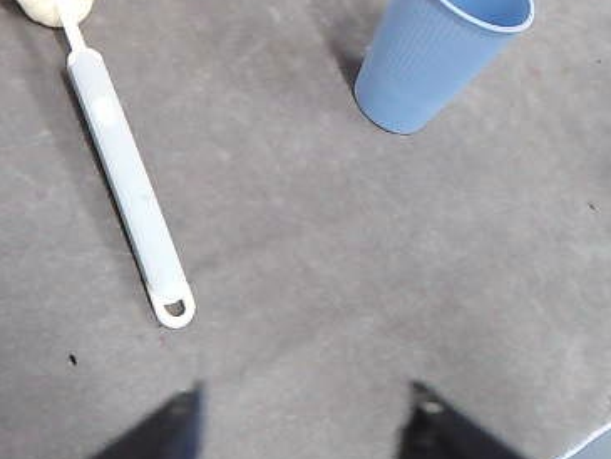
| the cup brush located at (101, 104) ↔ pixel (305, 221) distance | 0.130m. |
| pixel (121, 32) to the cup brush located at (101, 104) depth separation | 0.066m. |
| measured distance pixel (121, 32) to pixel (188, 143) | 0.089m. |
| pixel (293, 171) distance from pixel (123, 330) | 0.154m. |
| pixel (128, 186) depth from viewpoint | 0.389m. |
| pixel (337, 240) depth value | 0.446m. |
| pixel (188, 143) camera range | 0.444m. |
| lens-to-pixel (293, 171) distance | 0.464m. |
